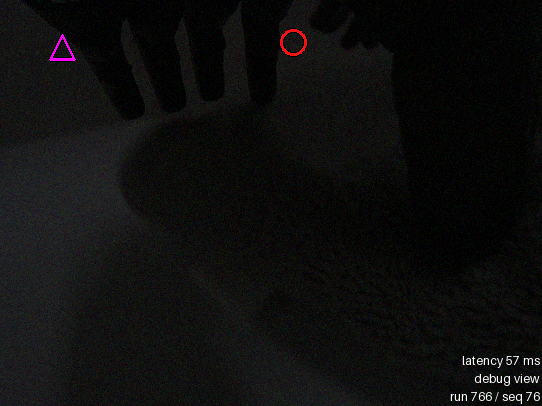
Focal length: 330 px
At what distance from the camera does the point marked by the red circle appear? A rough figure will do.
Close to 707 millimeters.
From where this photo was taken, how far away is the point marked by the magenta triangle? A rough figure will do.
Maybe 498 millimeters.
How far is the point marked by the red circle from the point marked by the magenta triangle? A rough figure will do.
My estimate is 433 millimeters.
